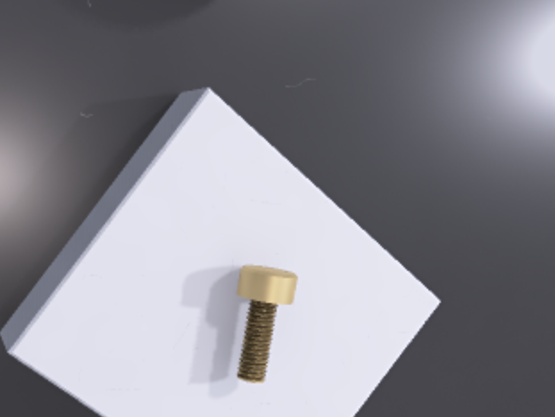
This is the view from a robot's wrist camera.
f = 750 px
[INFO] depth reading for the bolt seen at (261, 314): 8 inches.
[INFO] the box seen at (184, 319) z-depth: 8 inches.
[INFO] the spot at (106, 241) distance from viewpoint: 7 inches.
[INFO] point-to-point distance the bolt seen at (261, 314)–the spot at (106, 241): 2 inches.
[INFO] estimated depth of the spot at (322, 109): 9 inches.
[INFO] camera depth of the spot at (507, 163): 11 inches.
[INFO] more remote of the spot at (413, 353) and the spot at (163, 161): The spot at (413, 353).
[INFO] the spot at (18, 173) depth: 8 inches.
